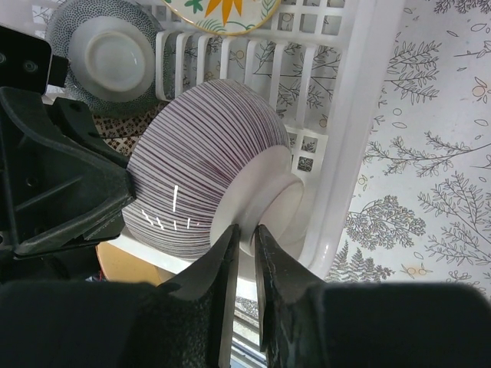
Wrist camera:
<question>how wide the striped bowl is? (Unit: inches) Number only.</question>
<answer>4</answer>
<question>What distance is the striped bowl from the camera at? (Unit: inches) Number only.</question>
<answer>6</answer>
